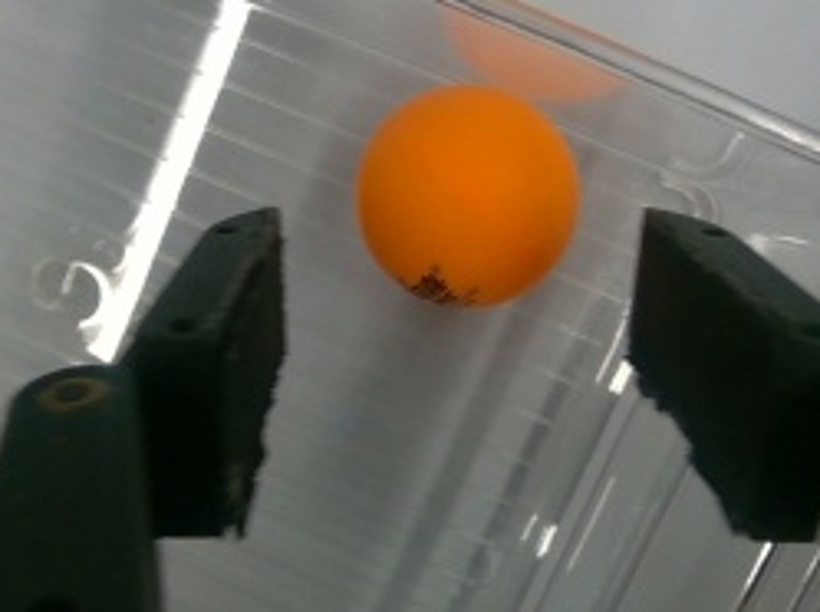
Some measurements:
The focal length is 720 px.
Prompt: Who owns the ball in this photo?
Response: I can't tell from the photo who owns the ball.

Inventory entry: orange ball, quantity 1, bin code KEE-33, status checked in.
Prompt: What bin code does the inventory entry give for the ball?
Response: KEE-33

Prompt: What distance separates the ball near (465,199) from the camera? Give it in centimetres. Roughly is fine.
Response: Approximately 12 cm

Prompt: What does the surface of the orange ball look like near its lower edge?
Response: It has a small, dark, blurry printed mark there.

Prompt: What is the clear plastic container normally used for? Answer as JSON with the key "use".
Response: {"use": "holding or storing things"}

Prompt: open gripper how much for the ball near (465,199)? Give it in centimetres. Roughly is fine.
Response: Approximately 4 cm

